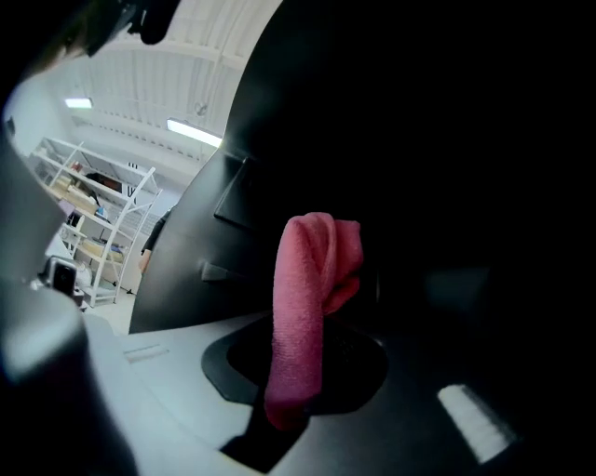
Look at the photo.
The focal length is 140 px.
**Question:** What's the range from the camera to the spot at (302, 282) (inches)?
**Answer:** 3.1 inches

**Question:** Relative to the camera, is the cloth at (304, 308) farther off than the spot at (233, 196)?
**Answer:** no

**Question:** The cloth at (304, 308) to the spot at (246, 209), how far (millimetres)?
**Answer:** 117 millimetres

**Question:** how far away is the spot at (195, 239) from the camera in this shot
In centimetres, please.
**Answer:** 11.1 centimetres

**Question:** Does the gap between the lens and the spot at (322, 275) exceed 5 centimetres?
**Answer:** yes

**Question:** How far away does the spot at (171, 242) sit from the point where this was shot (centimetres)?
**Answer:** 10.0 centimetres

